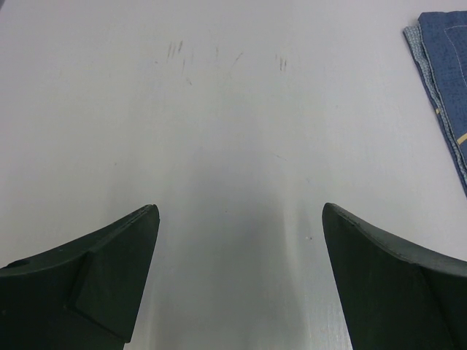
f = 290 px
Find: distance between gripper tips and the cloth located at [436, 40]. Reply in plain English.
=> roughly 24.1 cm
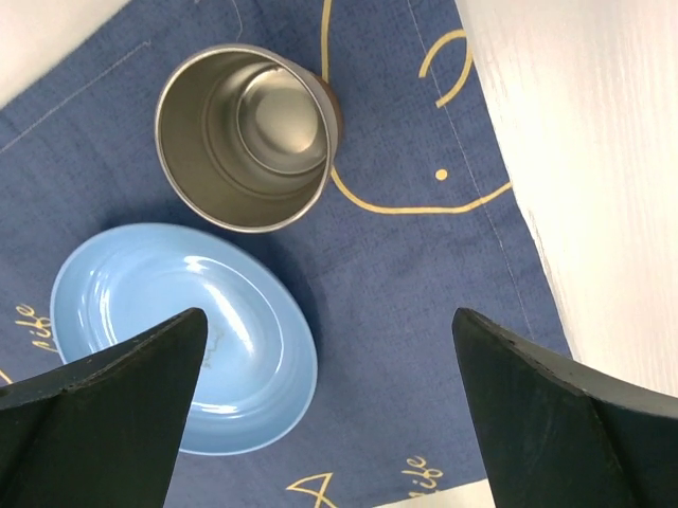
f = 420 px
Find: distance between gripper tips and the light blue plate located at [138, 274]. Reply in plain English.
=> roughly 20.6 cm
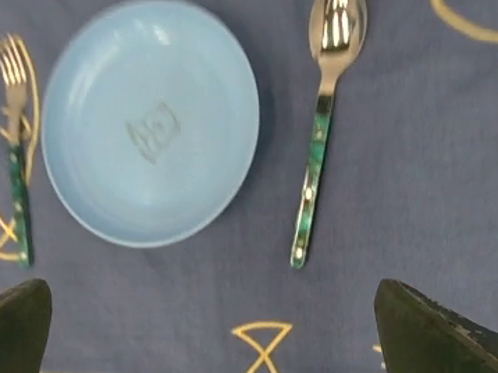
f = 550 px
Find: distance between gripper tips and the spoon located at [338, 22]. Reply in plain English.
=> roughly 30.0 cm
